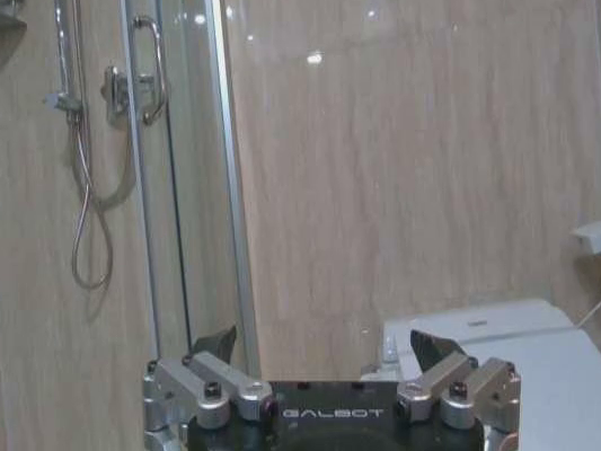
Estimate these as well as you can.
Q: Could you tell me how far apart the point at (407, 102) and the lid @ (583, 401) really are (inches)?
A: around 26.3 in
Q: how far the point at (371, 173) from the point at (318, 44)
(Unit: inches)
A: around 12.4 in
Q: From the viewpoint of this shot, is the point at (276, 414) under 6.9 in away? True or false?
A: true
